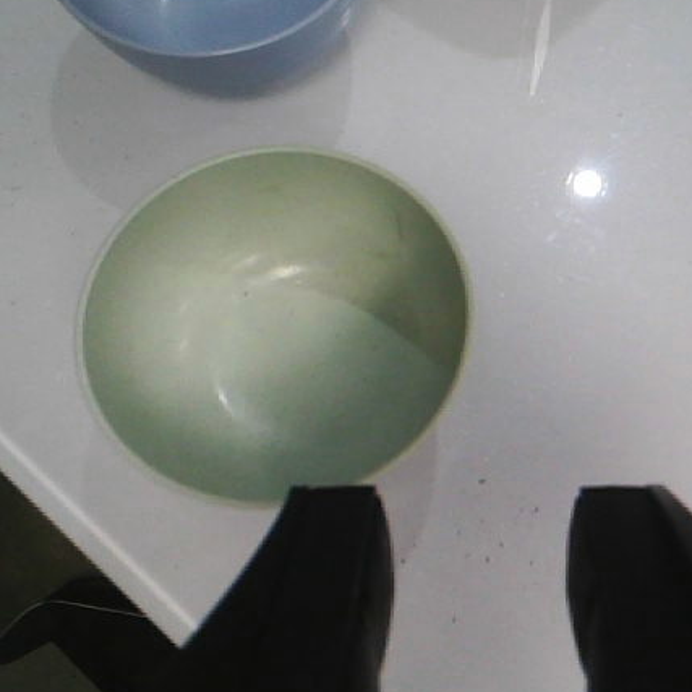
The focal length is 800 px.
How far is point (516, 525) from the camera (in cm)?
31.0
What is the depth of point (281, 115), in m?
0.373
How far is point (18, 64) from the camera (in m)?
0.379
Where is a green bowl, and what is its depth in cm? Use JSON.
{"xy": [276, 307], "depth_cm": 32.2}
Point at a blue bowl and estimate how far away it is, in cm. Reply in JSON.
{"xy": [235, 26], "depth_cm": 38.8}
